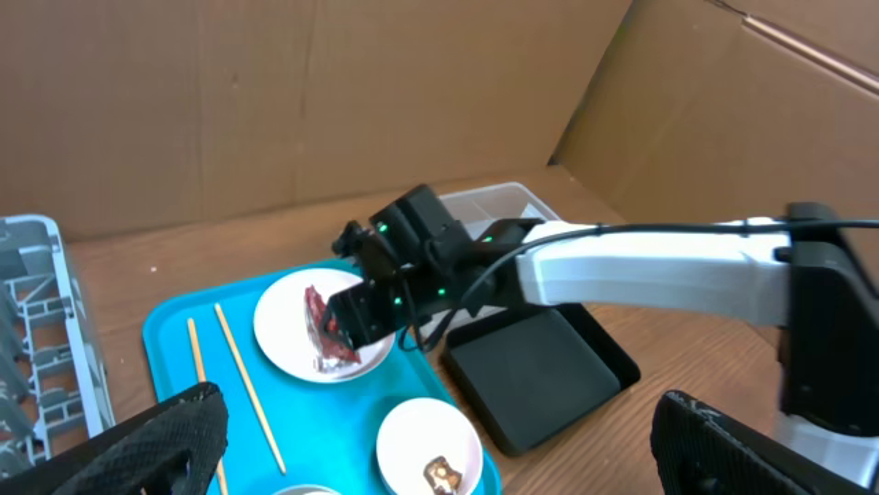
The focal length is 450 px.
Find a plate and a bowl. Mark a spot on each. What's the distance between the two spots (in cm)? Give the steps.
Plate: at (279, 316), depth ≈ 59.5 cm
Bowl: at (426, 431), depth ≈ 52.6 cm
Gap across the image ≈ 23.4 cm
Depth gap = 59.5 - 52.6 = 6.9 cm
Distance = √(gap across the image² + depth gap²) = √(23.4² + 6.9²) = 24.4 cm
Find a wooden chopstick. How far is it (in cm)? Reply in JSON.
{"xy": [224, 323], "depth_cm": 57.2}
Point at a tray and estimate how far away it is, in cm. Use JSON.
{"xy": [324, 417], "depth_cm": 52.6}
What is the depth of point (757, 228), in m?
0.308
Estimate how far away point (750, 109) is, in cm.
81.9
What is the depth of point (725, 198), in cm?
89.1
